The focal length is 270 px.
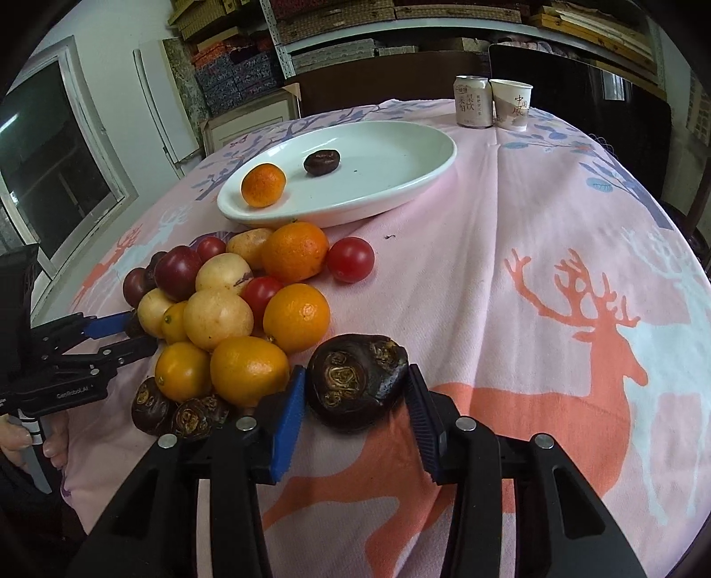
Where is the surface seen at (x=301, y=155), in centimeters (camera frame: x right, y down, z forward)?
(-7.8, -20.4, 33.6)

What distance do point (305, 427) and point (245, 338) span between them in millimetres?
53

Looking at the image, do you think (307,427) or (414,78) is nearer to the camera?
(307,427)

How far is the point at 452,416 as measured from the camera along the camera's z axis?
8.0 cm

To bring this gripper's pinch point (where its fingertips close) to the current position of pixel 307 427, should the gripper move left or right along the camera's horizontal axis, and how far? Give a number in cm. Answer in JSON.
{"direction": "left", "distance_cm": 2.4}

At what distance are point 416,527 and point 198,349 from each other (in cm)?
14.0

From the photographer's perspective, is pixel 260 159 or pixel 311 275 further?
pixel 260 159

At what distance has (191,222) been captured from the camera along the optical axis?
1.044 ft

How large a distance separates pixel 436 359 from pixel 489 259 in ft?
0.26

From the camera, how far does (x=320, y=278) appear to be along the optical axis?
18.7 cm

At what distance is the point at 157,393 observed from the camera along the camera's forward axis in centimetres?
12.8

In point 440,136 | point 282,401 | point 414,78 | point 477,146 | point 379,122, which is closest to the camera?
point 282,401

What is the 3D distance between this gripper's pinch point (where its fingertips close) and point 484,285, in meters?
0.09

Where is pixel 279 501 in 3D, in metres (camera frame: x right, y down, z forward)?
(-0.034, 0.087, 0.094)

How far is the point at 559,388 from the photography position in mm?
100

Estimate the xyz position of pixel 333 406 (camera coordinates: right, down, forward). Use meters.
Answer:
(-0.009, 0.041, 0.103)

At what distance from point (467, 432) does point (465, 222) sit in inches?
6.44

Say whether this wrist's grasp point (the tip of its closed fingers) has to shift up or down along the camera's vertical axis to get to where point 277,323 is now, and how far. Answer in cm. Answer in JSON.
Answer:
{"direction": "up", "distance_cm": 2.6}

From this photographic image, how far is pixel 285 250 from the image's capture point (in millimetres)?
161

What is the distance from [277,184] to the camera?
242mm

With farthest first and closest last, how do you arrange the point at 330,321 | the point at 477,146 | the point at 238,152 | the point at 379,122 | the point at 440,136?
1. the point at 238,152
2. the point at 379,122
3. the point at 477,146
4. the point at 440,136
5. the point at 330,321

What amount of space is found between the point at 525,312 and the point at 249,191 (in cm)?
25.3

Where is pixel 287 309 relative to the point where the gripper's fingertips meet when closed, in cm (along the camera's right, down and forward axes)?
(-3.7, -3.3, 0.6)

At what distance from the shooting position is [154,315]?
160mm

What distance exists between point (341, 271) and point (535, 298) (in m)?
0.12

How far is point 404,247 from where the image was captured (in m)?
0.19

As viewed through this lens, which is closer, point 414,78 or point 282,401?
point 282,401
